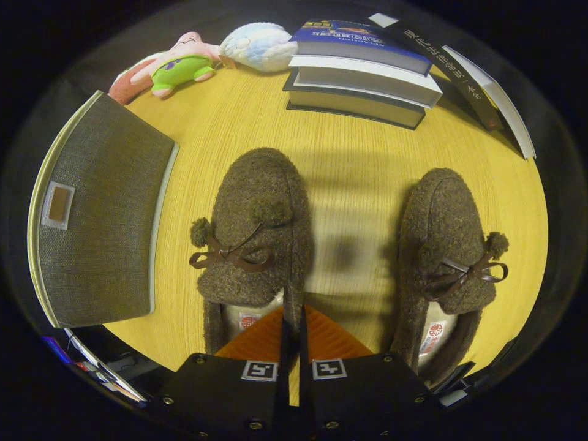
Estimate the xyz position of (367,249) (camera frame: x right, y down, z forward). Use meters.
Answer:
(0.072, 0.032, 0.184)

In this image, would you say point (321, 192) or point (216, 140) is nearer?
point (321, 192)

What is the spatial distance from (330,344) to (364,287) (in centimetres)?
10.4

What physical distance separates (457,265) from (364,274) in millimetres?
94

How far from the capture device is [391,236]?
0.600ft

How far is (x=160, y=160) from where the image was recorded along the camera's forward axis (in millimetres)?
204

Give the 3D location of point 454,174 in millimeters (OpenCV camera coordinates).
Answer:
(136, -46, 127)

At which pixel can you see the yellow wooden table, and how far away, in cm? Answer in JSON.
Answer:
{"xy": [351, 165], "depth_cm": 20.1}

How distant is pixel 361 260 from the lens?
0.182 m

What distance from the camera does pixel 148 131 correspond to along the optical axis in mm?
168

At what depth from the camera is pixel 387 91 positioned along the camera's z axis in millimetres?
158

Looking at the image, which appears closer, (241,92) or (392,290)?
(392,290)

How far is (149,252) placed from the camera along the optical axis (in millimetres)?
201

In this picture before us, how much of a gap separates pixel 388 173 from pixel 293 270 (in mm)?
157

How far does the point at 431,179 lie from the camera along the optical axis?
135mm

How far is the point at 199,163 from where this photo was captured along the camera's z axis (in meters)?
0.225

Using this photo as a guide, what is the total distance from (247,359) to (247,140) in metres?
0.243

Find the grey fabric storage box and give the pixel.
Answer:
(103, 214)

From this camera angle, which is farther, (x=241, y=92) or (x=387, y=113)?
(x=241, y=92)
